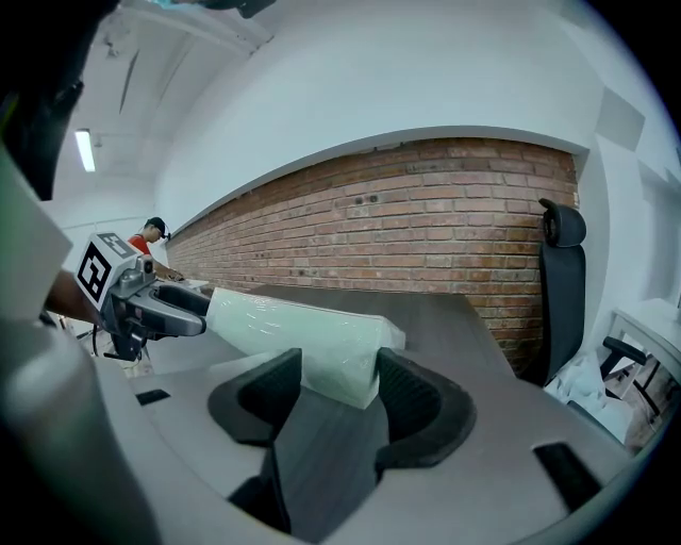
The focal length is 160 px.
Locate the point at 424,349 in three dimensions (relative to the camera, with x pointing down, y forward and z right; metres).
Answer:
(0.205, 0.355, 0.223)

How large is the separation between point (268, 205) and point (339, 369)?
110.3 centimetres

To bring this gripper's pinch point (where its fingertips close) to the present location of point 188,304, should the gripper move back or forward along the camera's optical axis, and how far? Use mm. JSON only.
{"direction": "forward", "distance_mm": 96}

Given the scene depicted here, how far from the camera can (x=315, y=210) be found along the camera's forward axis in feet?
2.76

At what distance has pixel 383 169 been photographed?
65.2 centimetres

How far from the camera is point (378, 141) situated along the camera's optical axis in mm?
551

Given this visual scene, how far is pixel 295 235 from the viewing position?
0.93 m

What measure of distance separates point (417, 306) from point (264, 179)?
3.406ft

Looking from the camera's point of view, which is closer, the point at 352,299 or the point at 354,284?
the point at 352,299

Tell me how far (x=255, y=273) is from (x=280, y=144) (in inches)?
35.30

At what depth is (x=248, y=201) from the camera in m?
1.06

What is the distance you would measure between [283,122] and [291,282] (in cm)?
93.7

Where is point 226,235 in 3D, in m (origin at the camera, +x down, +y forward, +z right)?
(-0.302, 1.270, -0.995)

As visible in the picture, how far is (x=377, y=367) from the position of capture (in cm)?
9.2

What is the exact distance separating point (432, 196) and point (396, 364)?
2.421 ft

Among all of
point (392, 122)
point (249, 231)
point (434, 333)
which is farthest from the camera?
point (249, 231)

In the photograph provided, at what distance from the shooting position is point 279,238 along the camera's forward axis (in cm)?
99.4

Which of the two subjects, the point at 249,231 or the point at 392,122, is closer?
the point at 392,122

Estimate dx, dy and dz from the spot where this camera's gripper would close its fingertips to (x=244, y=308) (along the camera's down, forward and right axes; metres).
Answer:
(-0.015, 0.035, -0.082)

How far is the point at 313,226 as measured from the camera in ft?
2.85

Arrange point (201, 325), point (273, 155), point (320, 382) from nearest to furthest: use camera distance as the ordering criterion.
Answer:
point (320, 382), point (201, 325), point (273, 155)

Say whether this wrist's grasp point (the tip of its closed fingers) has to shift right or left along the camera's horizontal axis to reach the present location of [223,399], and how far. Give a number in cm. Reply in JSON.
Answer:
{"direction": "left", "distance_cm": 2.7}

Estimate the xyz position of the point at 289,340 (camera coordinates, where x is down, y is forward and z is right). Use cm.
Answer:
(5.5, 11.5, -3.6)

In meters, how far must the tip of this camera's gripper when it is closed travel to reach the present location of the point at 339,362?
0.01

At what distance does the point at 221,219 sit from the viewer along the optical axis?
126.1cm

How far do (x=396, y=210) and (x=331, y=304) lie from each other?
511 mm

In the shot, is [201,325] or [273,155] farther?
[273,155]
